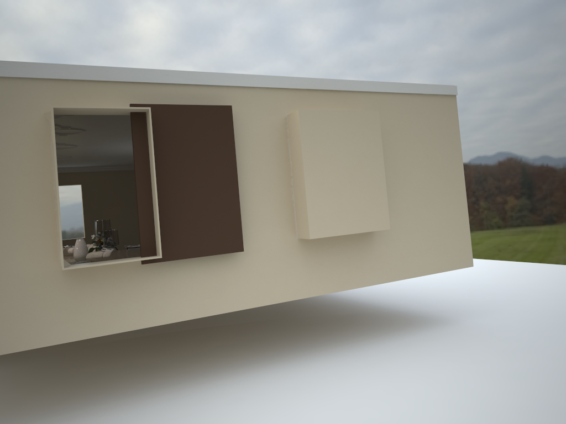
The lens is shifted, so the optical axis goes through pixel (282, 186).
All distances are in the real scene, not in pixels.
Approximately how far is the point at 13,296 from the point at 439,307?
5771 millimetres

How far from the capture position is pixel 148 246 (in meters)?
4.46

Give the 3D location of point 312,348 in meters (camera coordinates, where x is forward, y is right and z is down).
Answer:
(5.88, 0.36, 1.95)

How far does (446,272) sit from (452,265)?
457 centimetres

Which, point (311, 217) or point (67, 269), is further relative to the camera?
point (311, 217)

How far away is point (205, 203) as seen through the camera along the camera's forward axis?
4735 mm

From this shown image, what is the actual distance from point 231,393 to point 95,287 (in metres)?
1.61

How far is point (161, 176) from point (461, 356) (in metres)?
3.57

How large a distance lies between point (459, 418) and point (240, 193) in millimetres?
2788

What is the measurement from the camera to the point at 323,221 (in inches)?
203

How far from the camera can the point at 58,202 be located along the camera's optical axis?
13.2 feet

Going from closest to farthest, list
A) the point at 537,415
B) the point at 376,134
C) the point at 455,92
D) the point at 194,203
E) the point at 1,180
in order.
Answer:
the point at 537,415
the point at 1,180
the point at 194,203
the point at 376,134
the point at 455,92

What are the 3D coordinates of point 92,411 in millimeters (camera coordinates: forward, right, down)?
(4494, -1748, 2076)

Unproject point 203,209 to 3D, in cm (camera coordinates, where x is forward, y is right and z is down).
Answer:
(472, -77, 23)

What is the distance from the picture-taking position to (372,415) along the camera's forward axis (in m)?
3.90

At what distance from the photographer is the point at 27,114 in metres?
4.21

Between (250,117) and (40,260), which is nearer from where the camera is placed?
(40,260)

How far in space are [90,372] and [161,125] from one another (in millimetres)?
3137

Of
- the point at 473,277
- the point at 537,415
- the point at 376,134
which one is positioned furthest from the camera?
the point at 473,277

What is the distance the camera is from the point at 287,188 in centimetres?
529

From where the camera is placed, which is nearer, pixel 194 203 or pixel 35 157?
pixel 35 157

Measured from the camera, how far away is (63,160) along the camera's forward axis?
35.3 ft

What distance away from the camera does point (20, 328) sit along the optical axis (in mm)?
4067
